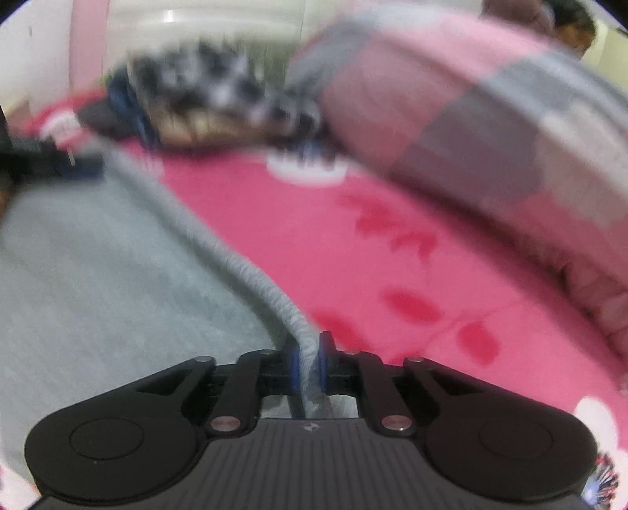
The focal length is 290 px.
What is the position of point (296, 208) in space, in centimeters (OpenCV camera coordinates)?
(-1.6, -6.6, 31.7)

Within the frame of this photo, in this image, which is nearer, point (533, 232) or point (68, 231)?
point (68, 231)

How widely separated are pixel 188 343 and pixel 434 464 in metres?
0.15

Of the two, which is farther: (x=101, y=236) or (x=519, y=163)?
(x=519, y=163)

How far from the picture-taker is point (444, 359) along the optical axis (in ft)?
0.70

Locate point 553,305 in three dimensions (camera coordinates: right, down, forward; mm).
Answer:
(317, 48, 285)

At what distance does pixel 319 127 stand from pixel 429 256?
26.5 centimetres

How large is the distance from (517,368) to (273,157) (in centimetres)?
39.8

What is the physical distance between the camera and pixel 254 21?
0.66 m

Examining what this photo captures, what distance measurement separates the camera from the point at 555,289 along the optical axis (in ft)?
1.01

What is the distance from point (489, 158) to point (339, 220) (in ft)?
0.61

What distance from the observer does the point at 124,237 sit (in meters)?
0.19

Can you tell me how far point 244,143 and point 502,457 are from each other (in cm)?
43.8

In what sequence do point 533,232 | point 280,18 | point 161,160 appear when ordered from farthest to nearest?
point 280,18, point 161,160, point 533,232

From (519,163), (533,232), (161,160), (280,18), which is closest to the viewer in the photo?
(519,163)

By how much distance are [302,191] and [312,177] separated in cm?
4.0

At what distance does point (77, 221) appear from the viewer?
0.19m

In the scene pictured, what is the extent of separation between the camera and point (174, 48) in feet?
1.04

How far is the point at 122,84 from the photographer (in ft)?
1.05

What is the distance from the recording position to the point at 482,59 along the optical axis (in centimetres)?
22.2

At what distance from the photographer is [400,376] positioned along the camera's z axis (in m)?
0.09

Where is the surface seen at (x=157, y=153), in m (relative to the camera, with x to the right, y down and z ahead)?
(-0.209, -0.157, 0.338)
